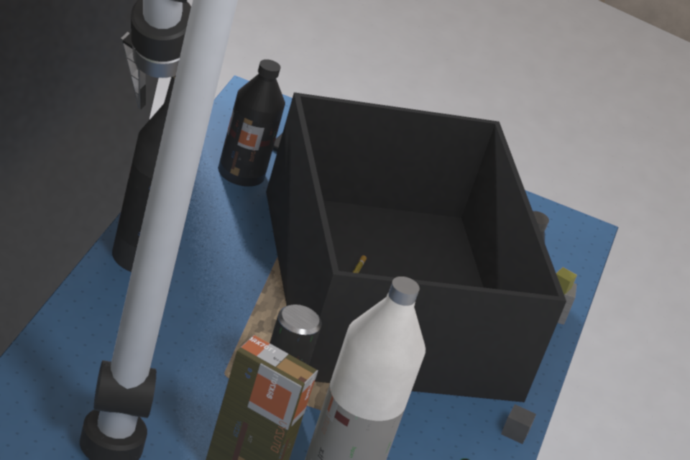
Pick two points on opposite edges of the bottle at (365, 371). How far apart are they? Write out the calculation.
Actual size ≈ 8.6 cm
Edge pixels: (337, 362), (412, 387)
Size in the image = √((412 - 337)² + (387 - 362)²) = 79 px
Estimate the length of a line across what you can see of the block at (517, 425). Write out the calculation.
Actual size ≈ 4.0 cm
Edge pixels: (511, 438), (525, 409)
Size in the image = √((525 - 511)² + (438 - 409)²) = 32 px
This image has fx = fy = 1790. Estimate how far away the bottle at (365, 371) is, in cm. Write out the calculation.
Distance = focal length · actual size / size in the image = 1790 · 8.6 / 79 = 194.9 cm
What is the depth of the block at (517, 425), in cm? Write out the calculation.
Distance = focal length · actual size / size in the image = 1790 · 4.0 / 32 = 223.8 cm
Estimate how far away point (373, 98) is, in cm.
423.9
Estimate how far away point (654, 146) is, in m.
4.396
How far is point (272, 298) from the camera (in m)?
2.349
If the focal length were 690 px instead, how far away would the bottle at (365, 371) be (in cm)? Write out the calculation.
Distance = focal length · actual size / size in the image = 690 · 8.6 / 79 = 75.1 cm
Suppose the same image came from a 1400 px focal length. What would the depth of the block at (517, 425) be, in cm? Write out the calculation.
Distance = focal length · actual size / size in the image = 1400 · 4.0 / 32 = 175.0 cm
